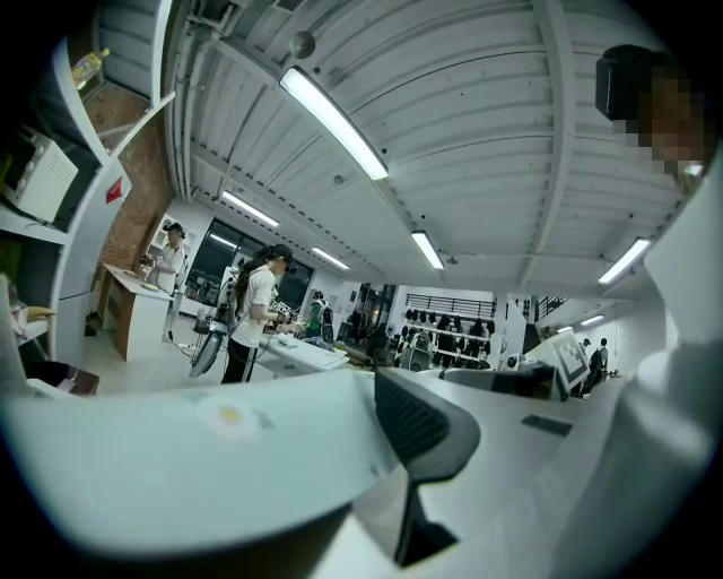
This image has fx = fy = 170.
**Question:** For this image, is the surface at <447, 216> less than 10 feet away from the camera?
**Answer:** Yep

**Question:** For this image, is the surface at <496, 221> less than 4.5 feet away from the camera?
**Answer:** Nope

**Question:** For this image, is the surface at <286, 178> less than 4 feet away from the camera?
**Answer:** Nope

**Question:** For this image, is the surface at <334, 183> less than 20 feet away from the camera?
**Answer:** Yep

